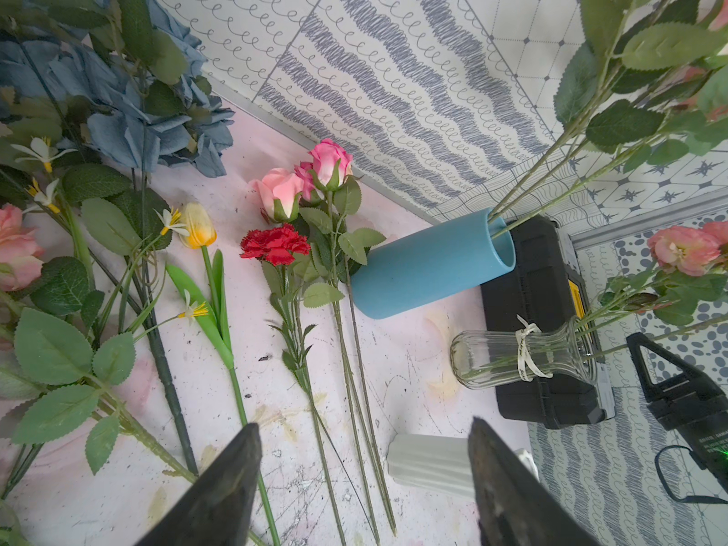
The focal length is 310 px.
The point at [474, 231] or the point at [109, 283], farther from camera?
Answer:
the point at [474, 231]
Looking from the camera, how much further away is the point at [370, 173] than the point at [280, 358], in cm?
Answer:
roughly 21.7 cm
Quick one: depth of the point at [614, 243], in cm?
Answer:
roughly 76.5 cm
